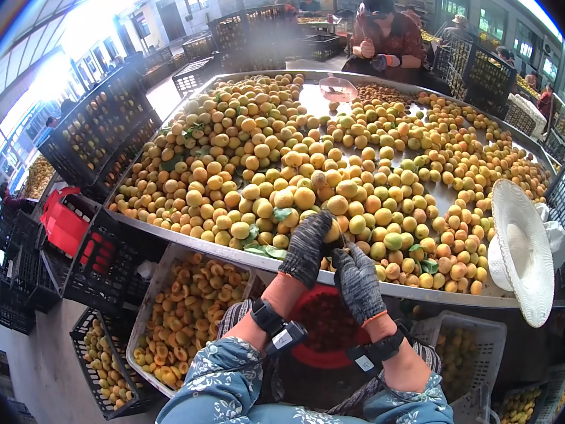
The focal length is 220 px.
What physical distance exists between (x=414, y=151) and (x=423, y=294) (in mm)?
525

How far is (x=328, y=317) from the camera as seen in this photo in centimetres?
69.9

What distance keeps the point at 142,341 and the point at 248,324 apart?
598mm

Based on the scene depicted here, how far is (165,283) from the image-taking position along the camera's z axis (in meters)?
0.680

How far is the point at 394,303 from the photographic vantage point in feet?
2.426

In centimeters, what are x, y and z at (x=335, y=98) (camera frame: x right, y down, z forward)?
(23.0, -50.9, 85.5)

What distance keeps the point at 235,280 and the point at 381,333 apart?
1.617ft

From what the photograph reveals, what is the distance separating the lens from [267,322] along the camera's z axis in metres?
0.298

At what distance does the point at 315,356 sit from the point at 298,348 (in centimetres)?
6.9

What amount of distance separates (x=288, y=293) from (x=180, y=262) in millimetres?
592

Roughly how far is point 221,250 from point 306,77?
3.373 ft

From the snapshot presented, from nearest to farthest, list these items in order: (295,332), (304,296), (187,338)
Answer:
(295,332) < (187,338) < (304,296)

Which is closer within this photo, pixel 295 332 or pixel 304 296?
pixel 295 332

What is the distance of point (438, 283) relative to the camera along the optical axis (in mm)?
386

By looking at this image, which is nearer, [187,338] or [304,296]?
[187,338]

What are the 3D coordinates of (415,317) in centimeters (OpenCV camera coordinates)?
(54.3, 42.4, 68.8)

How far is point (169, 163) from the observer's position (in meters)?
0.670

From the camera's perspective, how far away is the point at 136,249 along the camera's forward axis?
2.528ft

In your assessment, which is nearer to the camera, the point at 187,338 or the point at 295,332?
the point at 295,332

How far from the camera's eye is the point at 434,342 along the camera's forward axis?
1.368ft

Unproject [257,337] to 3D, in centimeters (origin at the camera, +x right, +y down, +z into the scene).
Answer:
(-4.0, 19.1, 29.2)

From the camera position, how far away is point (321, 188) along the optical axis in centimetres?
54.3

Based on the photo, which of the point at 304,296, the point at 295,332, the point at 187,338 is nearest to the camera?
the point at 295,332
